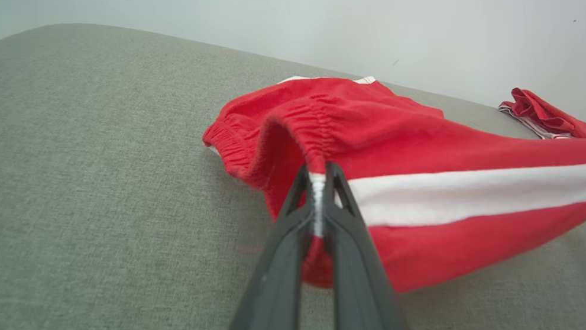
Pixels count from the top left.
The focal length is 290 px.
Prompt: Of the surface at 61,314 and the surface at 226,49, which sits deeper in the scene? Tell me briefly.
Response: the surface at 226,49

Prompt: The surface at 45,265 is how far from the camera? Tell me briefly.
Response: Roughly 14.8 cm from the viewpoint.

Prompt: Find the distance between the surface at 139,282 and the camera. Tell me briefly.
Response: Looks like 15.4 cm.

